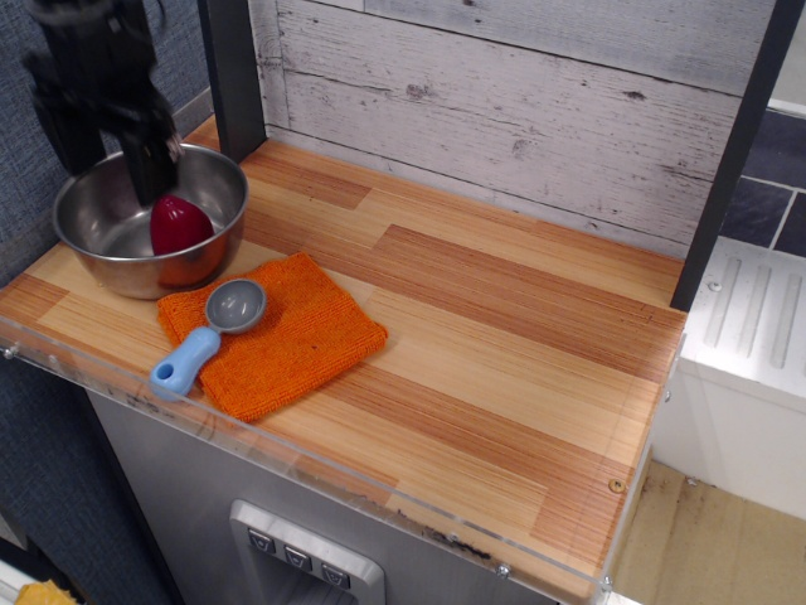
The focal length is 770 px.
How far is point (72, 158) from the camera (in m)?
0.451
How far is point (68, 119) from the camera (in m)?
0.438
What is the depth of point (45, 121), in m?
0.431
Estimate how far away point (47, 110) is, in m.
0.423
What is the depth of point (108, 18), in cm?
38.5
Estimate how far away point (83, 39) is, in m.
0.376
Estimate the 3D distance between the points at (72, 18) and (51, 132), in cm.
9.2
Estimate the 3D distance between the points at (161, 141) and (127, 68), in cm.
4.4
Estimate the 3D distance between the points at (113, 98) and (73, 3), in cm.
5.0
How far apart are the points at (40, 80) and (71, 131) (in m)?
0.031
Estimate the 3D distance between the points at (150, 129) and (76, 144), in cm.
7.5
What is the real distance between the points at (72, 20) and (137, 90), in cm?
4.9
